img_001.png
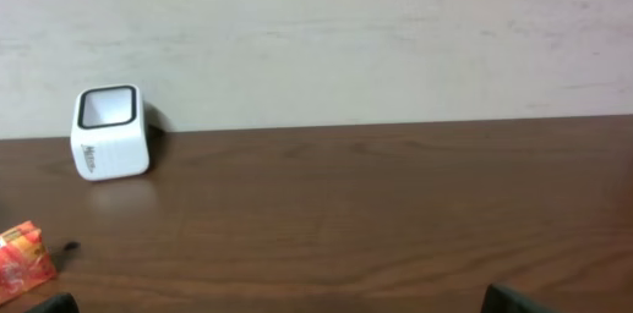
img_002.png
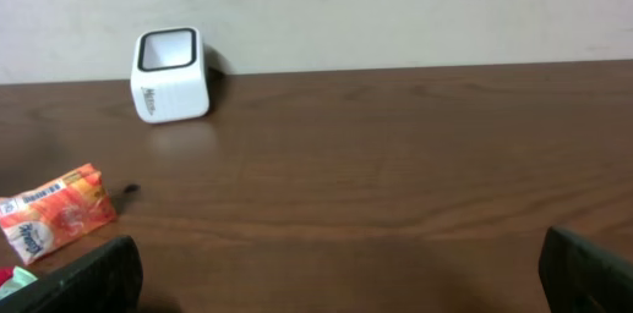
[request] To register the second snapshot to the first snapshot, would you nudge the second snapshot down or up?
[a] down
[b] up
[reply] [a]
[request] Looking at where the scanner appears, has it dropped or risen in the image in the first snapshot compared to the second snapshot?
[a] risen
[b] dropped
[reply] [b]
